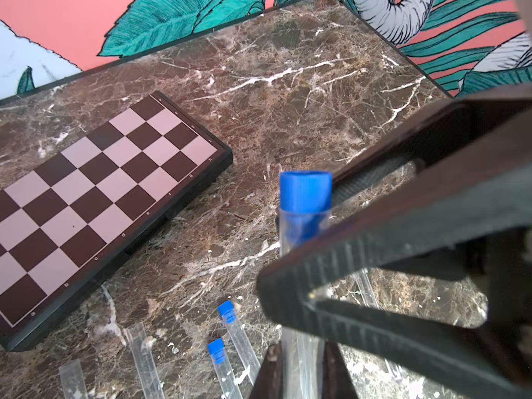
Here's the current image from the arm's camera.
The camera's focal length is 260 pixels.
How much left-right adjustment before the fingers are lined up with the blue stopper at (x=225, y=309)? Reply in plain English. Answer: I'd say 7.7 centimetres to the left.
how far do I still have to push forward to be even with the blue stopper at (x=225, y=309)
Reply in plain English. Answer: 13.8 centimetres.
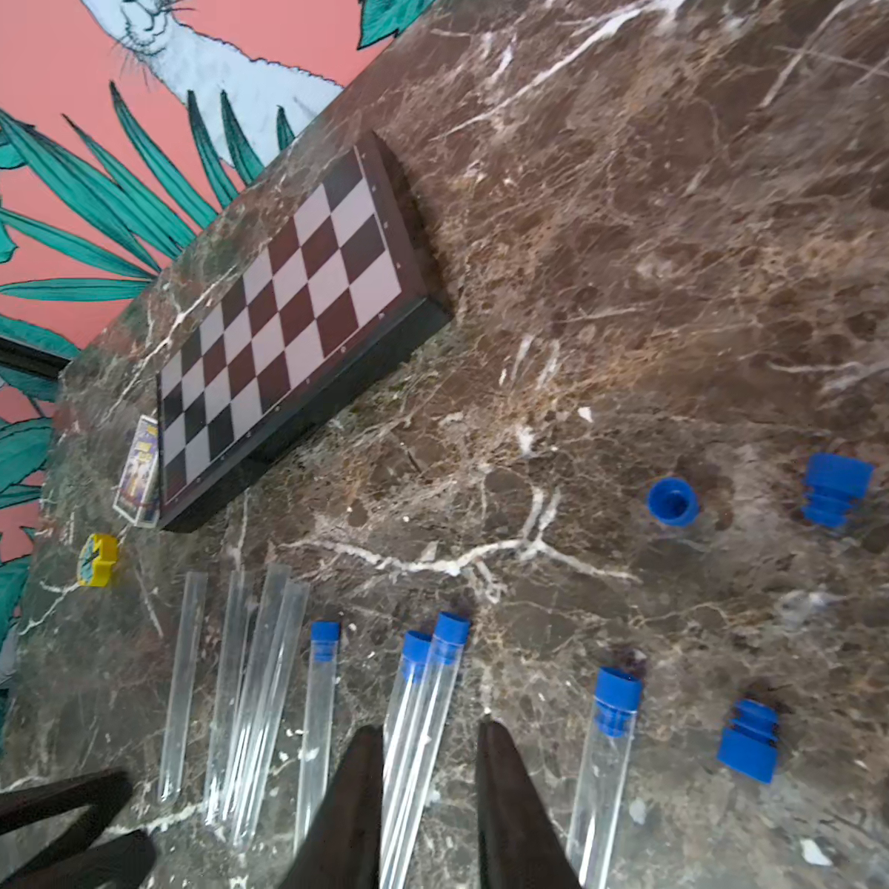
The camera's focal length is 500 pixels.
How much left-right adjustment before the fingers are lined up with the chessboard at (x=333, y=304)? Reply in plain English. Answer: I'd say 5.8 centimetres to the left.
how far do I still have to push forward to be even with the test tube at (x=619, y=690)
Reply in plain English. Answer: 6.6 centimetres.
